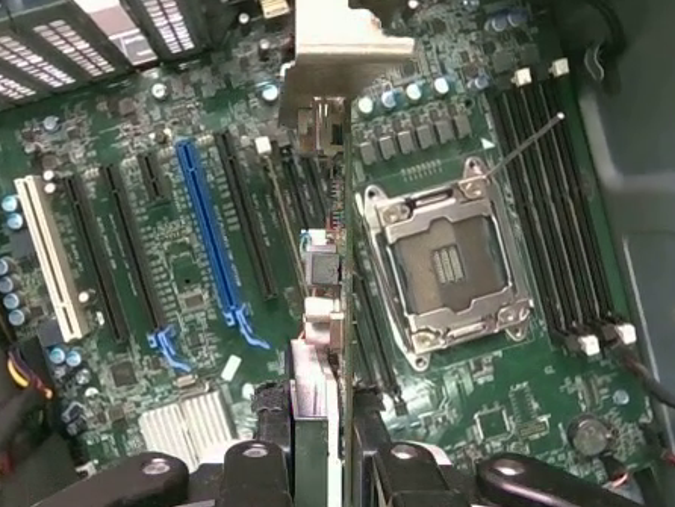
Input: Tell me the distance from the camera to the gpu located at (320, 395). Roughly is fine.
Output: I'd estimate 14 centimetres.
Input: Tell me the distance from the camera to point (71, 367). Roughly is fine.
Output: I'd estimate 30 centimetres.
Input: Tell me the distance from the camera to the empty CPU socket located at (447, 265). Roughly is fine.
Output: I'd estimate 32 centimetres.
Input: Tell me the distance from the camera to point (239, 415). Roughly is fine.
Output: I'd estimate 32 centimetres.
Input: Tell me the distance from the camera to point (627, 450). Roughly is fine.
Output: I'd estimate 35 centimetres.
